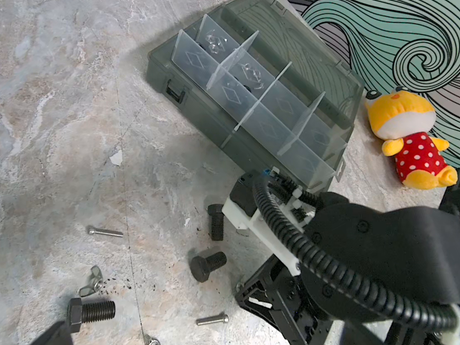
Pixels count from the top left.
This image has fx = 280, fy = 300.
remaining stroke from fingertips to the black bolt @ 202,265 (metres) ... 0.166
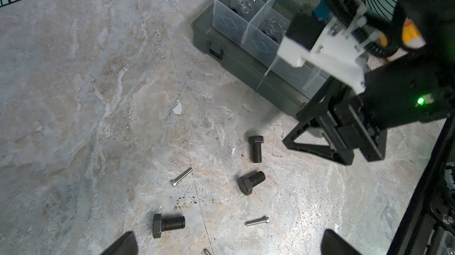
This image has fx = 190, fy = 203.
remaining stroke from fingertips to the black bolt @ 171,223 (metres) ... 0.111
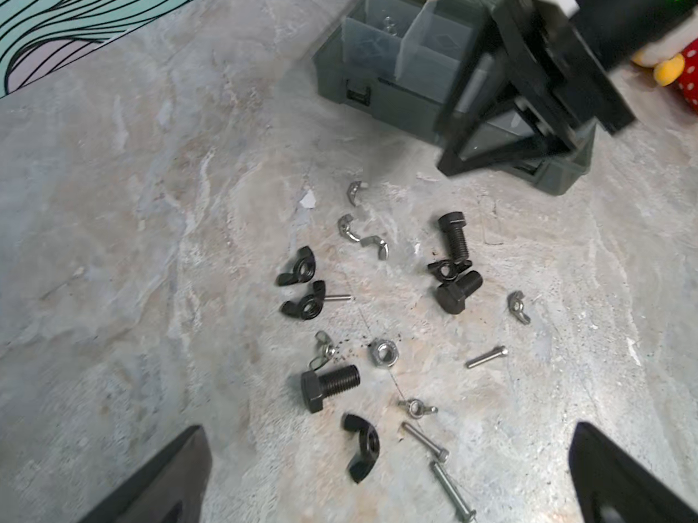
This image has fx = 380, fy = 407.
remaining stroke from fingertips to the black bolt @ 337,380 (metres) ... 0.131
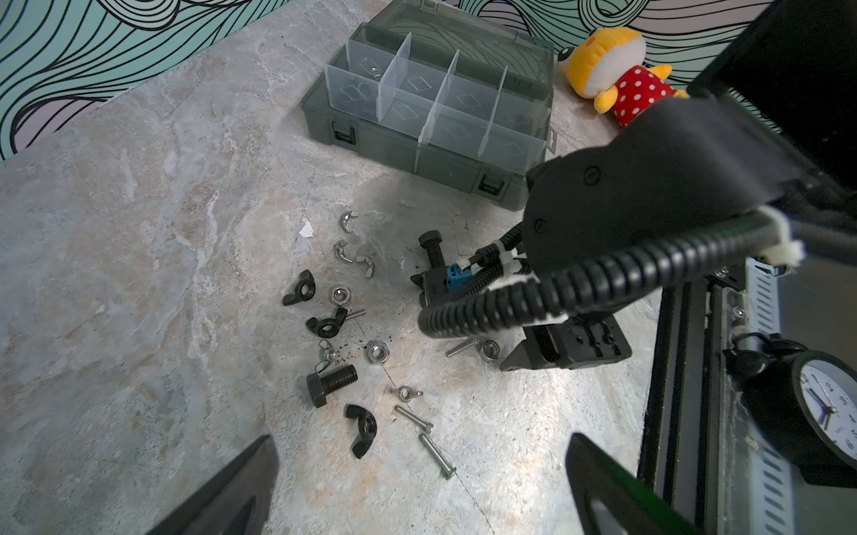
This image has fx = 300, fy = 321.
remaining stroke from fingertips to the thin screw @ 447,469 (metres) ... 0.092
